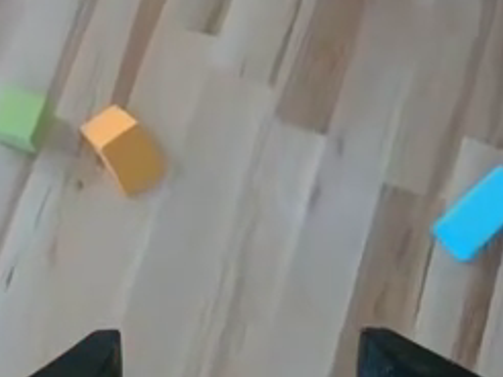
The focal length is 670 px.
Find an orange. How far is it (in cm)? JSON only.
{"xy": [119, 148], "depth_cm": 41.3}
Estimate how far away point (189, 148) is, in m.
0.436
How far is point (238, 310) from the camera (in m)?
0.418
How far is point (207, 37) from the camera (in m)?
0.451
